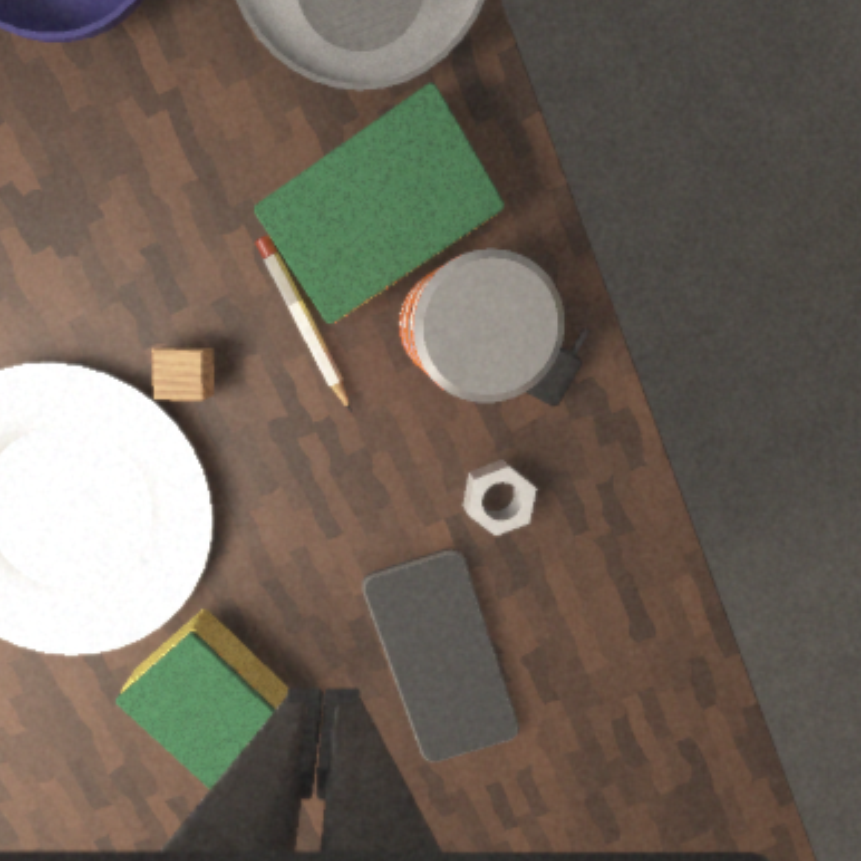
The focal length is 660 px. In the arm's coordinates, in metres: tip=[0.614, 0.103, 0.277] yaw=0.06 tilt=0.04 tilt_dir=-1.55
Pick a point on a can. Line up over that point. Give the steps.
Can: at (485, 324)
Spot straight below the gripper: (347, 470)
Gap right in the image ≈ 0.063 m
Gap up in the image ≈ 0.093 m
Image right, in the arm's axes = (cos(yaw), sin(yaw)) = (cos(0.06), sin(0.06)) = (0.998, 0.060)
Image up, in the arm's axes = (-sin(yaw), cos(yaw)) = (-0.060, 0.998)
Move = gap right * image right + gap up * image up = 0.063 * (0.998, 0.060) + 0.093 * (-0.060, 0.998) = (0.057, 0.097) m
New position = tip + move = (0.614, 0.103) + (0.057, 0.097) = (0.671, 0.200) m
Length of the move = sqrt(0.057^2 + 0.097^2) = 0.113 m
Lined up before moving (within 0.02 m)? 0.113 >= 0.02, so no
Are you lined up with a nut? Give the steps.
Nut: at (507, 514)
Spot straight below the gripper: (347, 470)
Gap right in the image ≈ 0.101 m
Gap up in the image ≈ -0.026 m
Image right, in the arm's axes = (cos(yaw), sin(yaw)) = (cos(0.06), sin(0.06)) = (0.998, 0.060)
Image up, in the arm's axes = (-sin(yaw), cos(yaw)) = (-0.060, 0.998)
Move = gap right * image right + gap up * image up = 0.101 * (0.998, 0.060) + (-0.026) * (-0.060, 0.998) = (0.102, -0.020) m
New position = tip + move = (0.614, 0.103) + (0.102, -0.020) = (0.716, 0.083) m
Length of the move = sqrt(0.102^2 + (-0.020)^2) = 0.104 m
Lined up (within 0.02 m)? 0.104 >= 0.02, so no
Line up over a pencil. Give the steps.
Pencil: at (302, 317)
Spot straight below the gripper: (347, 470)
Gap right in the image ≈ -0.026 m
Gap up in the image ≈ 0.096 m
Image right, in the arm's axes = (cos(yaw), sin(yaw)) = (cos(0.06), sin(0.06)) = (0.998, 0.060)
Image up, in the arm's axes = (-sin(yaw), cos(yaw)) = (-0.060, 0.998)
Move = gap right * image right + gap up * image up = -0.026 * (0.998, 0.060) + 0.096 * (-0.060, 0.998) = (-0.032, 0.094) m
New position = tip + move = (0.614, 0.103) + (-0.032, 0.094) = (0.582, 0.197) m
Length of the move = sqrt((-0.032)^2 + 0.094^2) = 0.099 m
Lined up before moving (within 0.02 m)? 0.099 >= 0.02, so no
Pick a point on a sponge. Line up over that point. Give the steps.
Sponge: at (380, 204)
Spot straight below the gripper: (347, 470)
Gap right in the image ≈ 0.019 m
Gap up in the image ≈ 0.155 m
Image right, in the arm's axes = (cos(yaw), sin(yaw)) = (cos(0.06), sin(0.06)) = (0.998, 0.060)
Image up, in the arm's axes = (-sin(yaw), cos(yaw)) = (-0.060, 0.998)
Move = gap right * image right + gap up * image up = 0.019 * (0.998, 0.060) + 0.155 * (-0.060, 0.998) = (0.010, 0.156) m
New position = tip + move = (0.614, 0.103) + (0.010, 0.156) = (0.624, 0.259) m
Length of the move = sqrt(0.010^2 + 0.156^2) = 0.156 m
Lined up before moving (within 0.02 m)? 0.156 >= 0.02, so no
